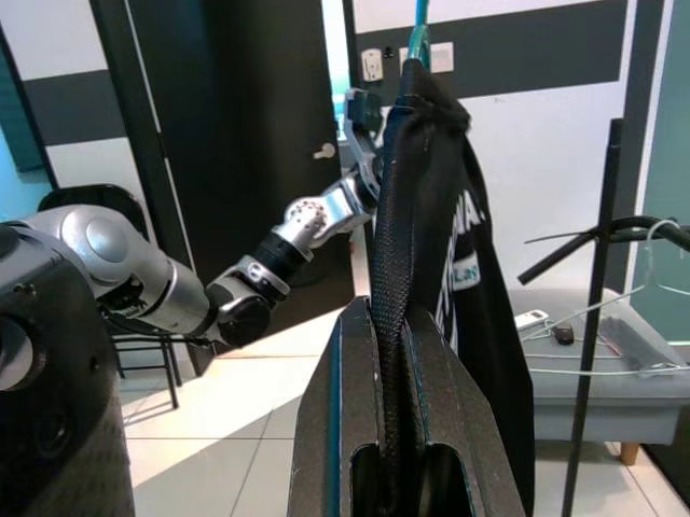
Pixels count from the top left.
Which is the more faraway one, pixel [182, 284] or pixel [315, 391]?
pixel [182, 284]
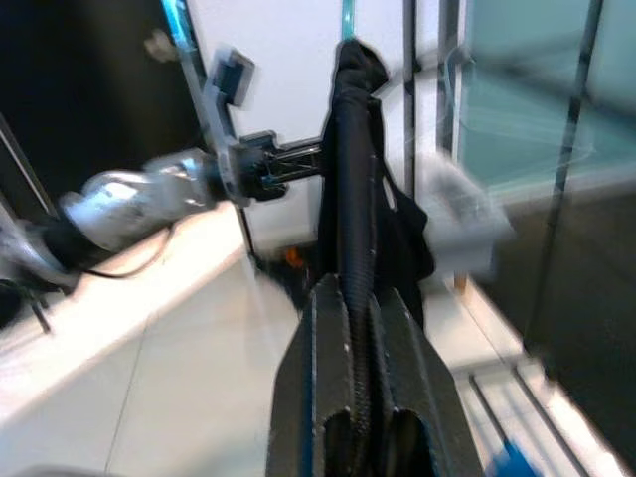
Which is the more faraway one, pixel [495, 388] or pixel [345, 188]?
pixel [495, 388]
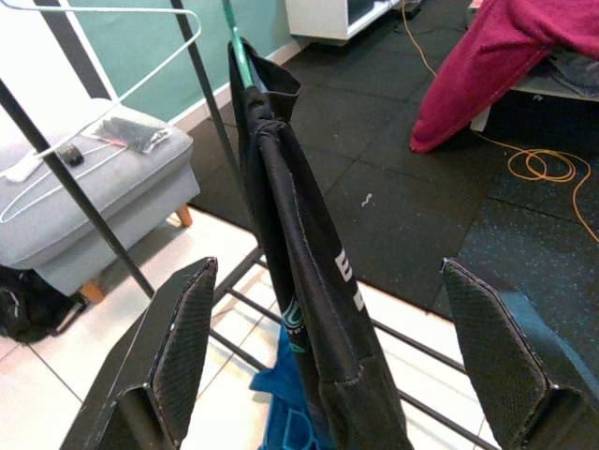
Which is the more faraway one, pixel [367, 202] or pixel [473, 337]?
pixel [367, 202]
